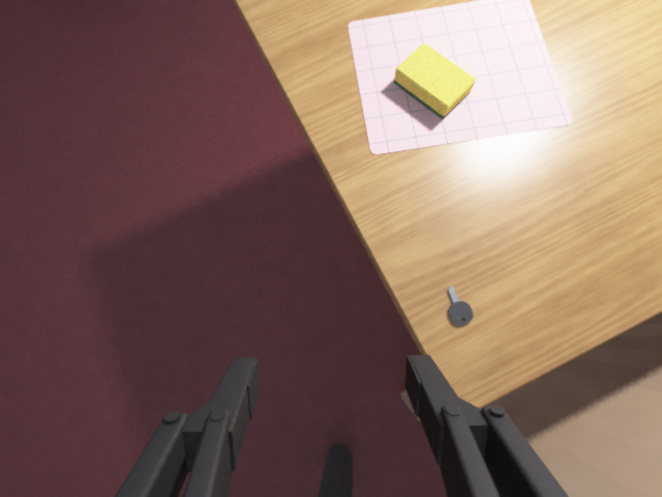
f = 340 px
| how much farther the surface at (316,335) is than the key located at (459,310) | 86 centimetres |
| depth of the surface at (35,185) | 150 centimetres |
| distant one of the surface at (501,55), the surface at (381,302) | The surface at (381,302) |
| real distance the key located at (459,310) to the surface at (316,335) | 92 centimetres |
| viewer distance to the sponge located at (433,81) | 45 centimetres |
| farther object (the surface at (394,435) | the surface at (40,182)) | The surface at (40,182) |
| the surface at (189,382) z distance from camera | 125 centimetres |
